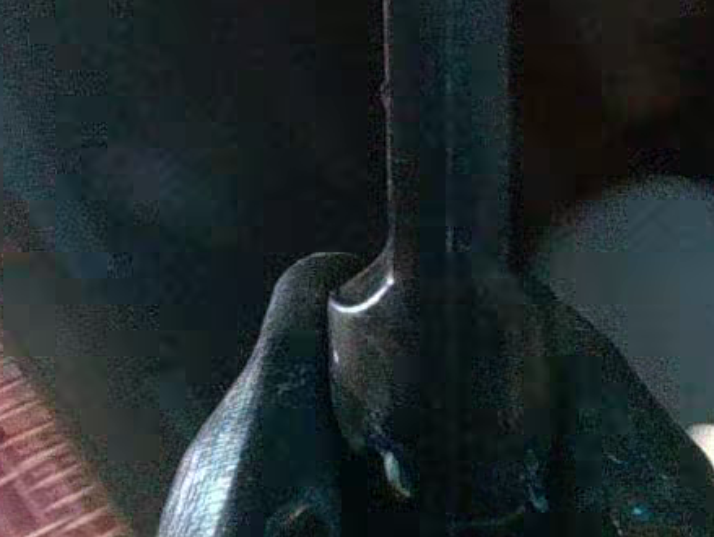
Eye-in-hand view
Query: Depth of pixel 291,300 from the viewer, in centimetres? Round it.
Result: Depth: 7 cm.
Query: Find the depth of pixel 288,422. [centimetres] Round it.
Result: That's 6 cm.
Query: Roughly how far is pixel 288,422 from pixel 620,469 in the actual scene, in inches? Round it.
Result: It comes to 1 in.
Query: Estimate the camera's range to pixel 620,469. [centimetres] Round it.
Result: The camera is 6 cm from pixel 620,469.
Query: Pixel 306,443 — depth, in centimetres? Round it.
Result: 6 cm from the camera.
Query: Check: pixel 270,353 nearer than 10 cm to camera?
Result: Yes
